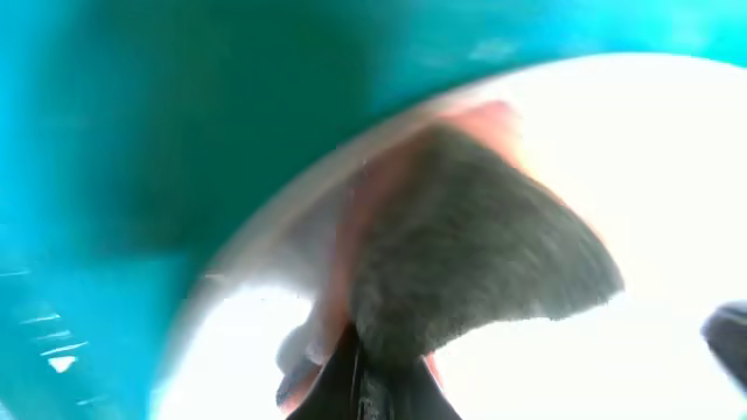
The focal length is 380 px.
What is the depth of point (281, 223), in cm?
9.2
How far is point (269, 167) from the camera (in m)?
0.085
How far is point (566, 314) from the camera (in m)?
0.117
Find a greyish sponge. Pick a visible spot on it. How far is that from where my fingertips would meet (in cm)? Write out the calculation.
Where the fingertips would meet: pixel (371, 345), depth ≈ 9.5 cm
Greyish sponge: pixel (481, 254), depth ≈ 10.1 cm
Forward = object depth − fingertip depth = 10.1 − 9.5 = 0.6 cm
Right of the fingertips ≈ 2.9 cm
Down from the fingertips ≈ -2.2 cm
Straight-line distance = √(forward² + right² + down²) = √(0.6² + 2.9² + (-2.2)²) = 3.7 cm
